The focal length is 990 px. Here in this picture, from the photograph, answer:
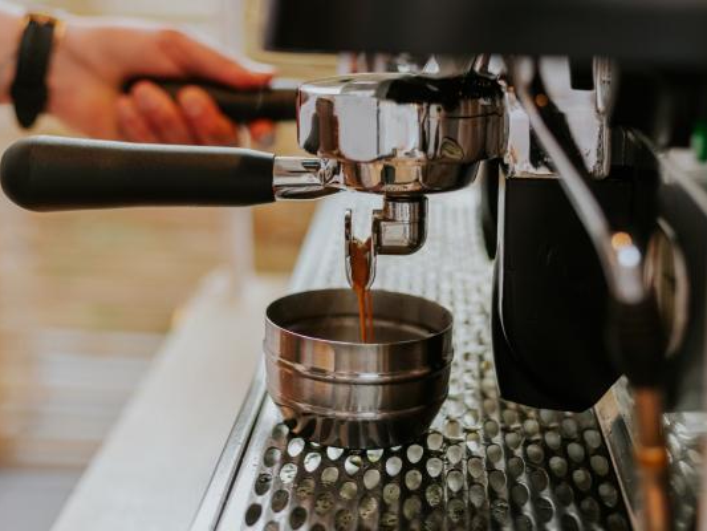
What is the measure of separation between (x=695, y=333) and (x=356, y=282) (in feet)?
0.74

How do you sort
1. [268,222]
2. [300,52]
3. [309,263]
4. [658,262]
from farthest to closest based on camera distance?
[268,222] > [309,263] > [658,262] > [300,52]

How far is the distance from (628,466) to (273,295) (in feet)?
3.72

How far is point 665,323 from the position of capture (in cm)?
47

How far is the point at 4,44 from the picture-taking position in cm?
111

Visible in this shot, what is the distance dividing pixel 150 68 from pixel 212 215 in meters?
1.11

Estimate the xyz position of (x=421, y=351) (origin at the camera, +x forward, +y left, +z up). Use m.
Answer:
(0.55, -0.04, -0.05)

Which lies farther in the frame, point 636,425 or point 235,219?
point 235,219

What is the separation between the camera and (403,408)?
1.84 ft

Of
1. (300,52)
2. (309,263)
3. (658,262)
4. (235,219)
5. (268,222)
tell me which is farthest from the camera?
(268,222)

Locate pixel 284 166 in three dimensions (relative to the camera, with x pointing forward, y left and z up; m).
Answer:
(0.56, 0.04, 0.06)

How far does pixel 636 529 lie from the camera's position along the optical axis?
1.57 feet

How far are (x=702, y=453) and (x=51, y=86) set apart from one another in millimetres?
905

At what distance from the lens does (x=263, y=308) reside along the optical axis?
4.99 ft

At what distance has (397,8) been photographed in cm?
33

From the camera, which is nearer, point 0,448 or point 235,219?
point 235,219

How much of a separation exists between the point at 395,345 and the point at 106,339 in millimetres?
1873

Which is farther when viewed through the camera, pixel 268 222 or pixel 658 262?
pixel 268 222

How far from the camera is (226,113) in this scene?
92cm

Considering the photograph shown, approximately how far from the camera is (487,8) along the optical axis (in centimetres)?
32

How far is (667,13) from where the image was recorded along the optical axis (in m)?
0.31

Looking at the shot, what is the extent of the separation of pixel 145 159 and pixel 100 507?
34 cm

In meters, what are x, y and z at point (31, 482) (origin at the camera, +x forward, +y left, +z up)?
(2.30, 0.75, -0.51)
